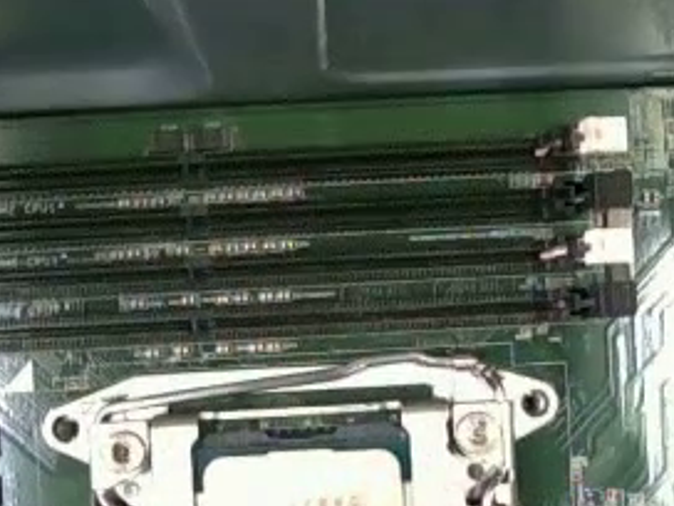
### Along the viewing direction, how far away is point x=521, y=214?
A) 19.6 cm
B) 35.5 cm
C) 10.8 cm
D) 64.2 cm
A

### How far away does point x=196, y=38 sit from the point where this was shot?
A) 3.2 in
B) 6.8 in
B

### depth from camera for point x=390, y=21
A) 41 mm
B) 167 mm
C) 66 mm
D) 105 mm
B

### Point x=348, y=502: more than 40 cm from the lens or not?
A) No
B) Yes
A

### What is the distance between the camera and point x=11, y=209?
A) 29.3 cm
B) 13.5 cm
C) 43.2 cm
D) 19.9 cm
D

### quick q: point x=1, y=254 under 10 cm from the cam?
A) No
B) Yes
A

